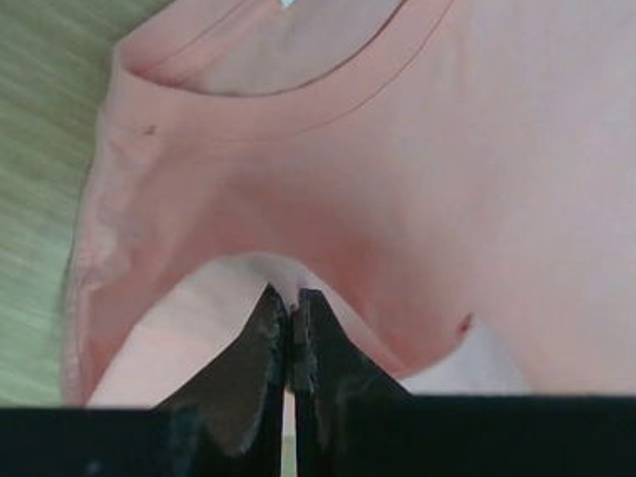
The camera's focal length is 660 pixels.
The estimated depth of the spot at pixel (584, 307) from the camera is 37.4 centimeters.
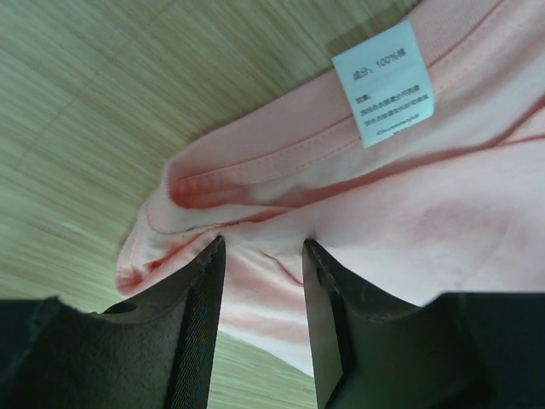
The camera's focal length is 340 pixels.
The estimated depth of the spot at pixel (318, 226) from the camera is 15.1 centimeters.
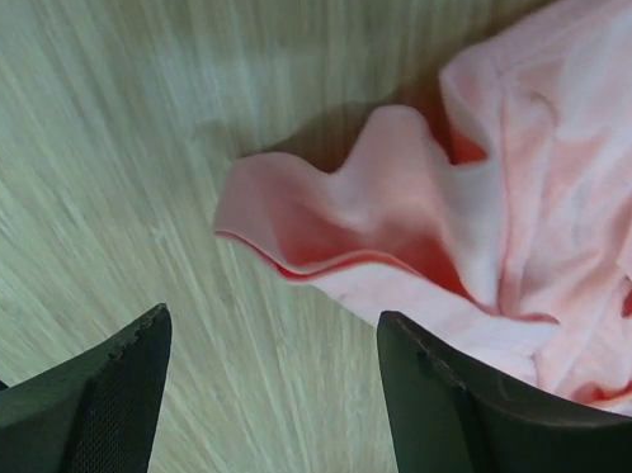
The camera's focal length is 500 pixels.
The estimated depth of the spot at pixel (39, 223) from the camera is 16.0 centimeters.
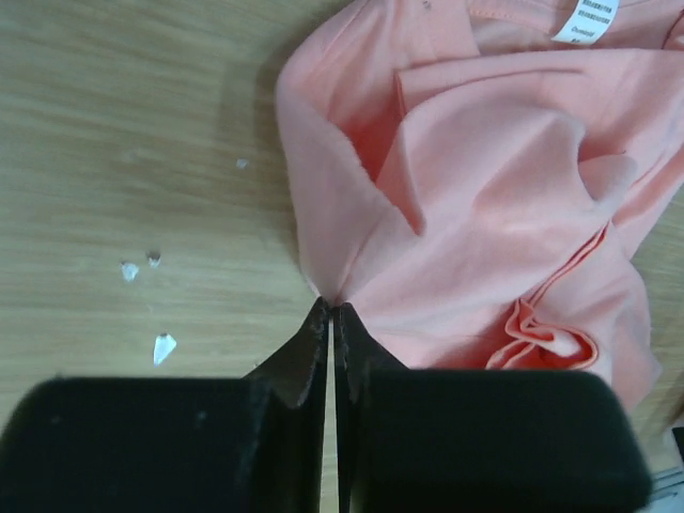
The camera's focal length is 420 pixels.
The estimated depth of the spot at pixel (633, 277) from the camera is 30.5 centimeters.
